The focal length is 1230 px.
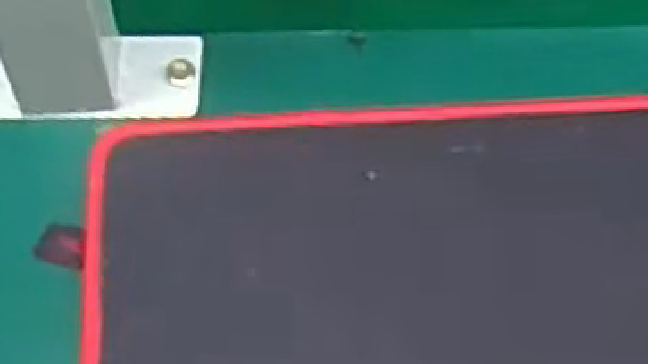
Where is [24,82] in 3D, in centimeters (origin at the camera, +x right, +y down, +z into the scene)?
(-11.0, -3.7, 46.3)

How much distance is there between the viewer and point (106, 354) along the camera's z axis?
0.445m

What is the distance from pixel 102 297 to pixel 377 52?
15.1 centimetres

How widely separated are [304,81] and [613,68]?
12.6 centimetres

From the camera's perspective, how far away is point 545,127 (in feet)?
1.591

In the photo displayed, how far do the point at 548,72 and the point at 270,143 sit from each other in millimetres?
119

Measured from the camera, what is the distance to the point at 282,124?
47.7 cm

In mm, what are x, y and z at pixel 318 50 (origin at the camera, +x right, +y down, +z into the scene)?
(-2, -54, 511)

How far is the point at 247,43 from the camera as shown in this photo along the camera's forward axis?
51.0cm

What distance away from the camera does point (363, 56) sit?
1.673 ft

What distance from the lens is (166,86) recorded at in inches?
19.59

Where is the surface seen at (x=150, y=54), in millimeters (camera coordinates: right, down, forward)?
(-69, -51, 501)

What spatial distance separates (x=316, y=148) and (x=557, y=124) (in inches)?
3.79

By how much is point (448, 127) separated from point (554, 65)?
0.056 m

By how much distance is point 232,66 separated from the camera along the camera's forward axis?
504 millimetres

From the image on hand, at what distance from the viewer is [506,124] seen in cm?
48.5

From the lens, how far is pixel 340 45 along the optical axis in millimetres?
513

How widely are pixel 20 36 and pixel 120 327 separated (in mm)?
109
